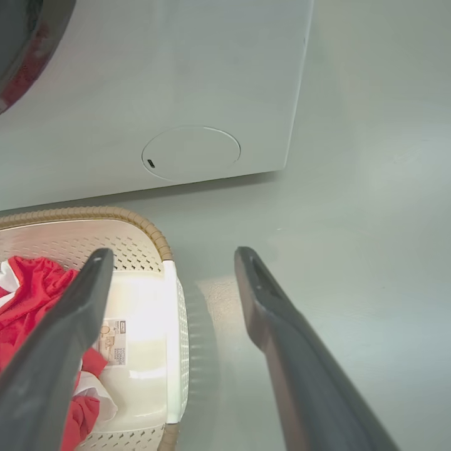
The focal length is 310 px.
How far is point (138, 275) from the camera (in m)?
0.39
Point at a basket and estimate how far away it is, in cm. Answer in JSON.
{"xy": [59, 235], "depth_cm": 32.0}
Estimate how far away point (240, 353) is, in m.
0.35
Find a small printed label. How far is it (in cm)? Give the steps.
Position in the image: (112, 343)
Endpoints: (111, 319), (111, 366)
Size in pixels = 366 - 319 = 47 px
True size ≈ 5.5 cm
Depth = focal length × true size / size in pixels = 310 × 5.5 / 47 = 36.3 cm
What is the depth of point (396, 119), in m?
0.39
